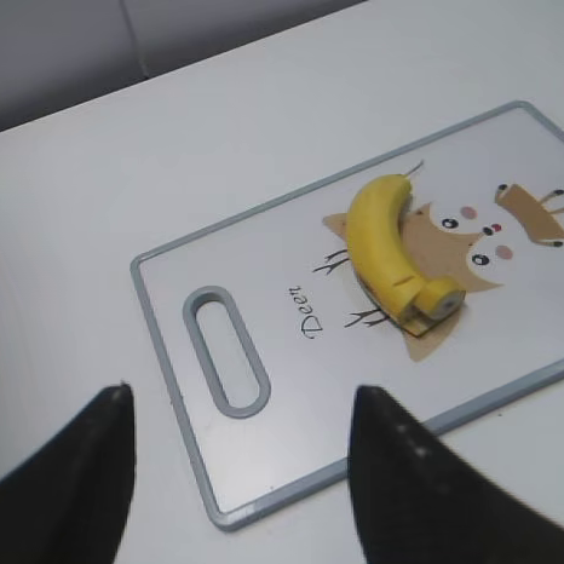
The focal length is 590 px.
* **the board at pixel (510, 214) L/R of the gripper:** Right
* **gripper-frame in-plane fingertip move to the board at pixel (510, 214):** Right by 20.0 centimeters / down by 4.0 centimeters
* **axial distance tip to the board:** 32.3 centimeters
